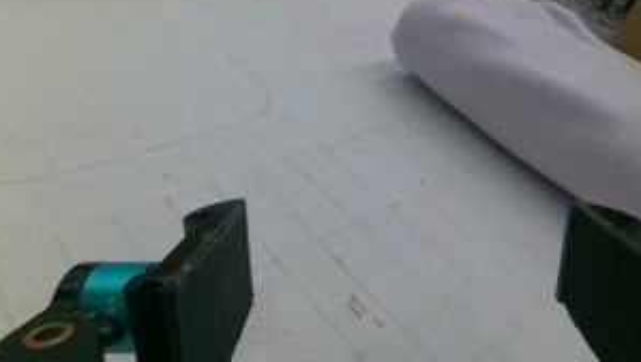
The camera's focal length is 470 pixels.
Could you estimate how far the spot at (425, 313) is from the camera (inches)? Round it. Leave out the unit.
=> 6
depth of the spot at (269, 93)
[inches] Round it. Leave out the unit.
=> 10
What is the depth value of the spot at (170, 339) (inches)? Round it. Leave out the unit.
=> 3
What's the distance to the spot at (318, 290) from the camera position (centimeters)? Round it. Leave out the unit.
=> 16
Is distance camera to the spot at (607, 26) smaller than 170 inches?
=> yep
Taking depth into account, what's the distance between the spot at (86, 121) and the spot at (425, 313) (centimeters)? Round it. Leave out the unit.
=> 17
